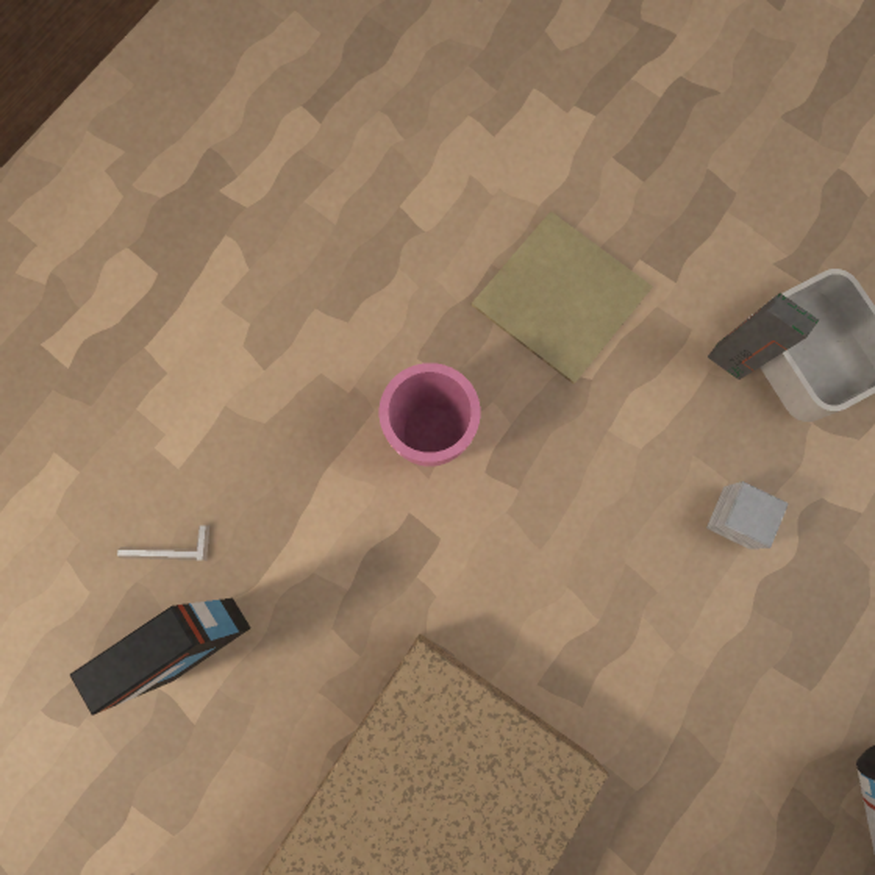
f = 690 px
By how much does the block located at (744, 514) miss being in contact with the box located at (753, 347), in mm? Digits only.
59
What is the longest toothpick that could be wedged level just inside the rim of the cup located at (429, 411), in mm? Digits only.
38
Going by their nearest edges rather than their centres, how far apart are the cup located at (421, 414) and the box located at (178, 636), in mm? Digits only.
108
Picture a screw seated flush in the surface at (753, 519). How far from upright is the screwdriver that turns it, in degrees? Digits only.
0
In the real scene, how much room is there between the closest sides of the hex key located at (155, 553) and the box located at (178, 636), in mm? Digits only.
23
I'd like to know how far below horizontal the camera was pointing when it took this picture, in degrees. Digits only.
79
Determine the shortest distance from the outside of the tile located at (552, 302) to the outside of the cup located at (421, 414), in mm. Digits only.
51
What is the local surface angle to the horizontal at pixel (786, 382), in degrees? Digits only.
90
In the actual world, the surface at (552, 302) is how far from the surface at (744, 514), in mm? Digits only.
147
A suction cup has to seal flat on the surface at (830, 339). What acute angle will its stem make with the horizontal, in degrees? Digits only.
90
